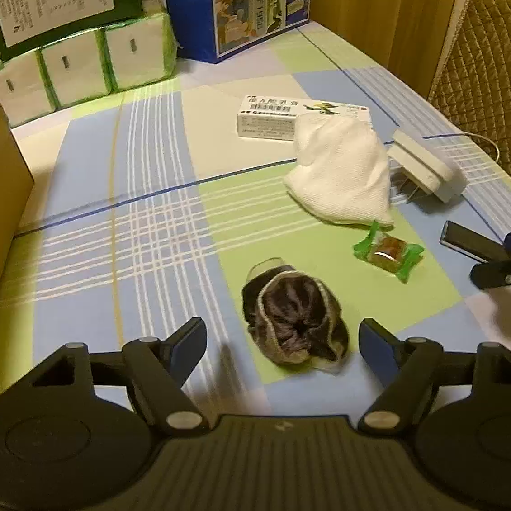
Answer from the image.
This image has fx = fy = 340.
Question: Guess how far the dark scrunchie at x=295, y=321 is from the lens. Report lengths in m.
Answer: About 0.155 m

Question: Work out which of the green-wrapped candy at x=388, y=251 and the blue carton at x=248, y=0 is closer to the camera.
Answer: The green-wrapped candy

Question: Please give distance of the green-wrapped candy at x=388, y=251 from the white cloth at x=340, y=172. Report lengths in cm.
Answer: About 6.8 cm

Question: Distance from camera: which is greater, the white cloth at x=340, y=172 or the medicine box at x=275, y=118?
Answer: The medicine box

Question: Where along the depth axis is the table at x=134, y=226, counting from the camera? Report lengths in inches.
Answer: About 9.6 in

